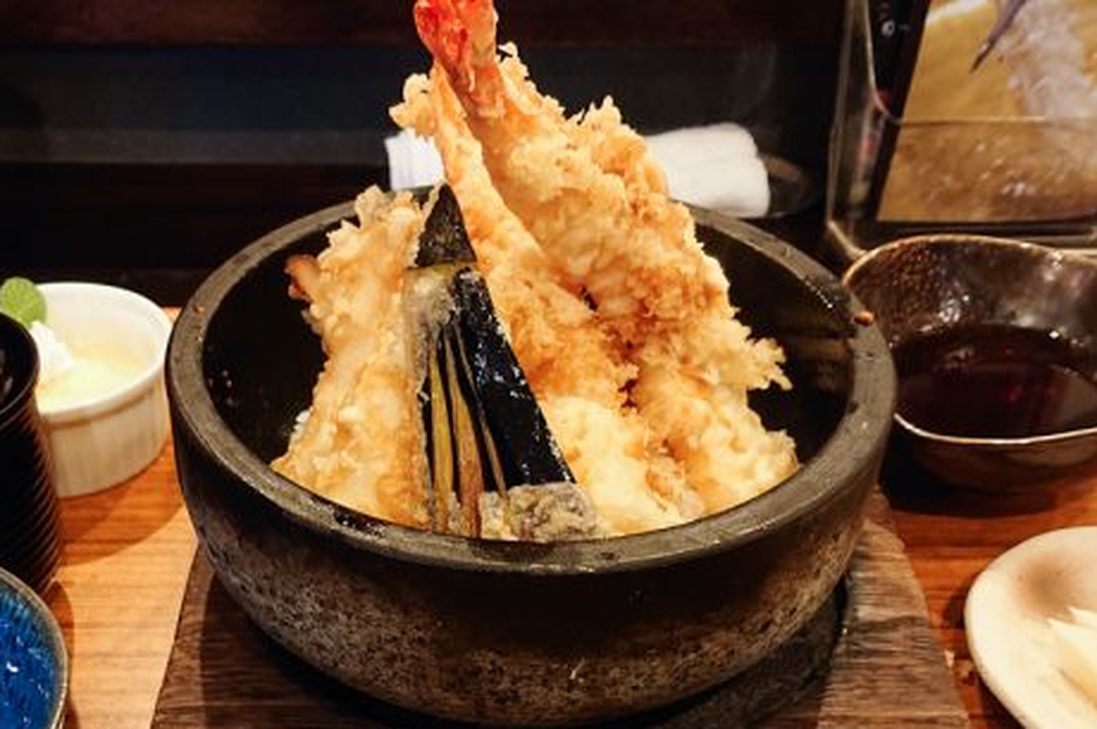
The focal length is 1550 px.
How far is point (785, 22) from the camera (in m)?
0.632
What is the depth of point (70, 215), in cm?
65.2
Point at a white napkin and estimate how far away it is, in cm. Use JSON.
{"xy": [676, 151], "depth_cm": 62.0}
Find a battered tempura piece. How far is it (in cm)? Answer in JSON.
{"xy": [554, 339], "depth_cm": 36.4}
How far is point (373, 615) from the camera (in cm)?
31.3
